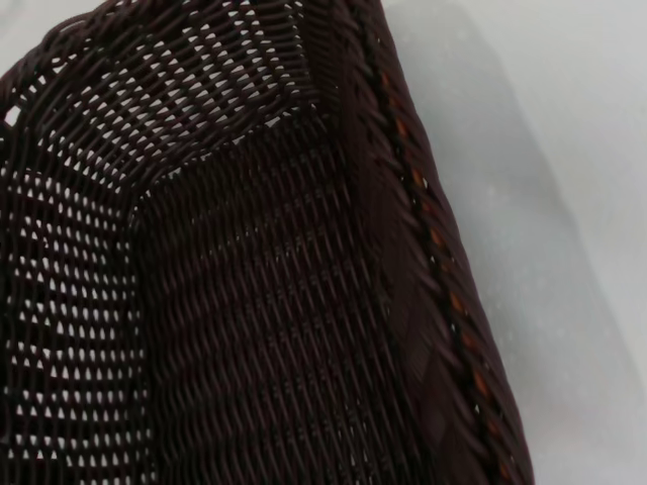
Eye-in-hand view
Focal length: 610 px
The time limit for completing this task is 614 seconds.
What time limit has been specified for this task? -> 614 seconds
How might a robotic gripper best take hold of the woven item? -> Grip it gently by the rim.
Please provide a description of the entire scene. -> A dark brown woven basket with an open top and nothing visible inside occupies most of the view. It rests on a pale, whitish surface, which shows through the gaps in the weave. A soft grey shadow falls on the surface to the right of it.
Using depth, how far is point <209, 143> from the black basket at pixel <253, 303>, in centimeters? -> 10.8 centimetres
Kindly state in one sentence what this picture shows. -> The picture shows a close view from above into a dark, woven, apparently empty basket on a pale surface.
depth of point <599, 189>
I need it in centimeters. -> 28.1 centimetres.
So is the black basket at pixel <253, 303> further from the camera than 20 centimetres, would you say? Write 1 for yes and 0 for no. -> 1
